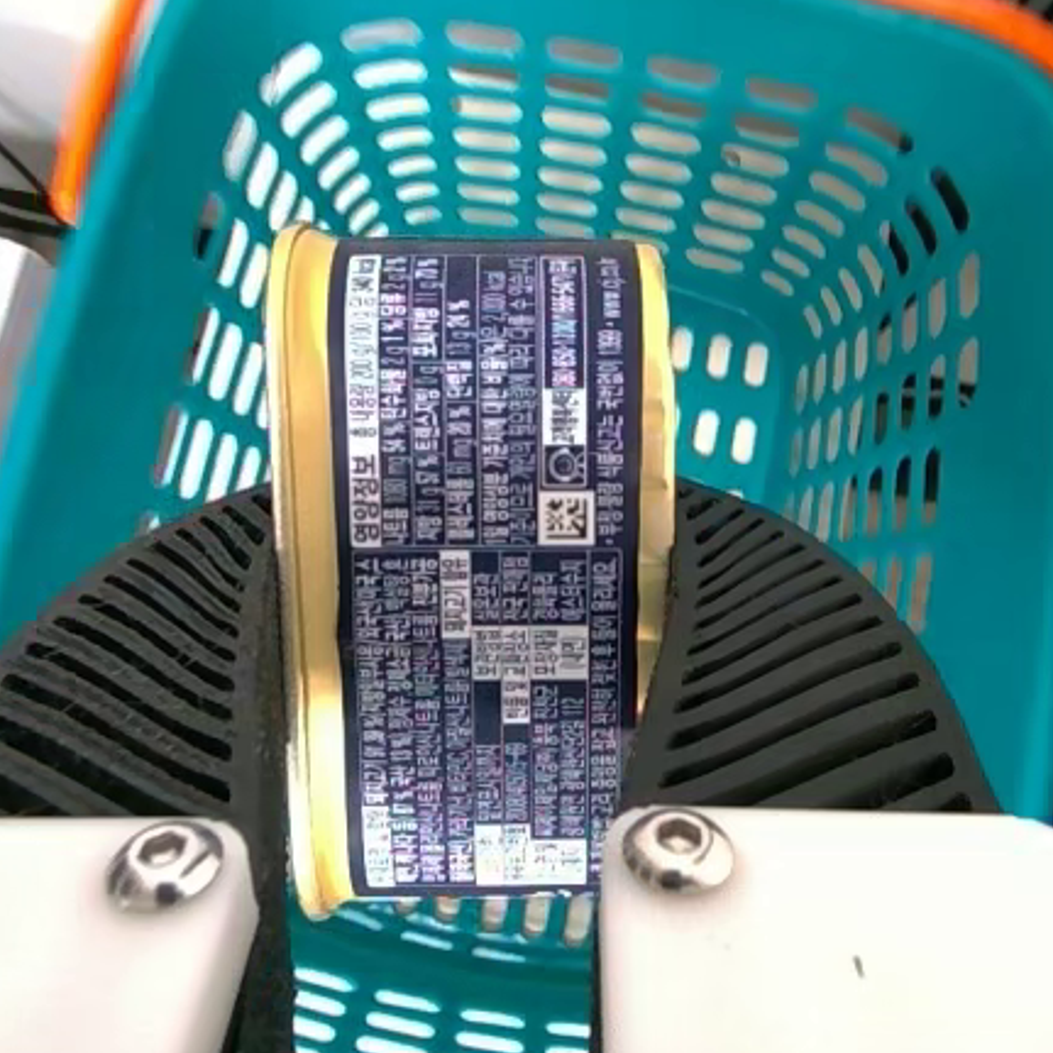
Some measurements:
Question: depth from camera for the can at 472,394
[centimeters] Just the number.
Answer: 11.5

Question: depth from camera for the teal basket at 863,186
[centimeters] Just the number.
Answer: 34.2

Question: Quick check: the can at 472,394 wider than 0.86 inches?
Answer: Yes

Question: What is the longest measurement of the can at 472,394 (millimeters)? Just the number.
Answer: 83

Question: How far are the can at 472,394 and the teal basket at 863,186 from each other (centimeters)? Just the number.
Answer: 27.6

